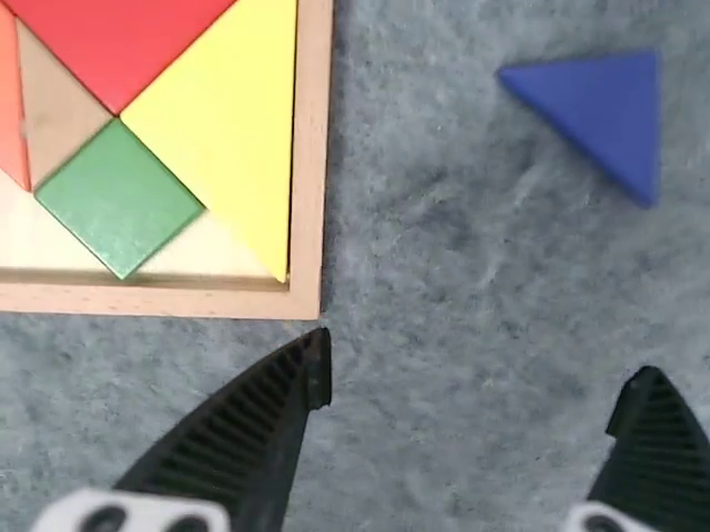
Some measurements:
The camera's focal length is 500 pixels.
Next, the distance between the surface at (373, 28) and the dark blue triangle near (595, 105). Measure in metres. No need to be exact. Somewhere around 0.07 metres.
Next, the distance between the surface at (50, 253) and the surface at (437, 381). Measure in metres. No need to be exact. Somewhere around 0.14 metres.
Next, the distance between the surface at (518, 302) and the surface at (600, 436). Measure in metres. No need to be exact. Somewhere around 0.07 metres.
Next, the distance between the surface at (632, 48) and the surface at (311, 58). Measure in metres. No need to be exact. Somewhere around 0.10 metres.
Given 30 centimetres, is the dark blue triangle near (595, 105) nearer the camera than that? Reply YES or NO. YES
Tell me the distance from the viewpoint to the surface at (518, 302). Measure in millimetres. Somewhere near 180 millimetres.
